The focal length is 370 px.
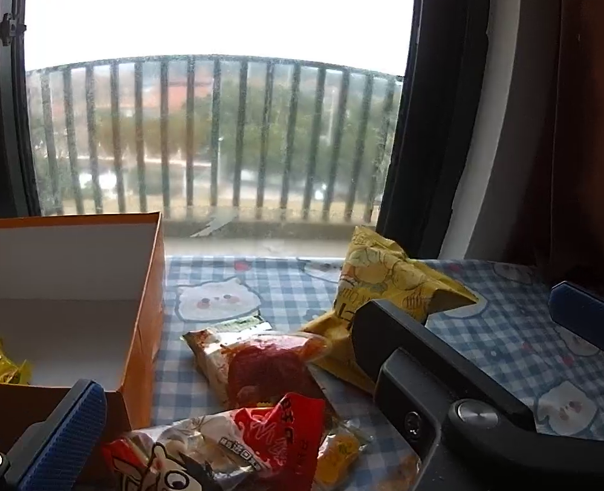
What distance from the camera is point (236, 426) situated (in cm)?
21.1

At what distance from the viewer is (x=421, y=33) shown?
1.855 feet

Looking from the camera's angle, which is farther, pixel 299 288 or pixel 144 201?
pixel 144 201

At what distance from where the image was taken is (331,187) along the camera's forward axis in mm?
725

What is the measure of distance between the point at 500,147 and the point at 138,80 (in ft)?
2.047

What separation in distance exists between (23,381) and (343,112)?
0.635 m

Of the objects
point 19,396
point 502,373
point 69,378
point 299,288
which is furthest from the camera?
point 299,288

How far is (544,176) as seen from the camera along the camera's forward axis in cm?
57.4

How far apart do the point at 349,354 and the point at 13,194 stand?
618 mm

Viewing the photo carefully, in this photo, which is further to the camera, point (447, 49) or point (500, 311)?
point (447, 49)

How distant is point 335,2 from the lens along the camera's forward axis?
550 mm

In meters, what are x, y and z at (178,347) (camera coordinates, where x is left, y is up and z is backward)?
(0.124, -0.102, -0.350)

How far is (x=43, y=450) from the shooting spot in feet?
0.194

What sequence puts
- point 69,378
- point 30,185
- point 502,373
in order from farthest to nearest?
1. point 30,185
2. point 502,373
3. point 69,378

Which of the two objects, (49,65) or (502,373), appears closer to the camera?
(502,373)

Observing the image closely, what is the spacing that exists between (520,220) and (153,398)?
0.679 meters

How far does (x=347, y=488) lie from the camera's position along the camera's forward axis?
0.241m

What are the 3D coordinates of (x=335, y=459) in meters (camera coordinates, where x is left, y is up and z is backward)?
(-0.029, -0.160, -0.248)

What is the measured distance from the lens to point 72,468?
0.068m

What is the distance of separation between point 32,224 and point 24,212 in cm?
33.3

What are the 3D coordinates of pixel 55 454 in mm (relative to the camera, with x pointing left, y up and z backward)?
(56, -48, -62)

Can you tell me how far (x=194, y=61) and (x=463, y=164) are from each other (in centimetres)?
51.1

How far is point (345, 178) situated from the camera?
72.1 centimetres
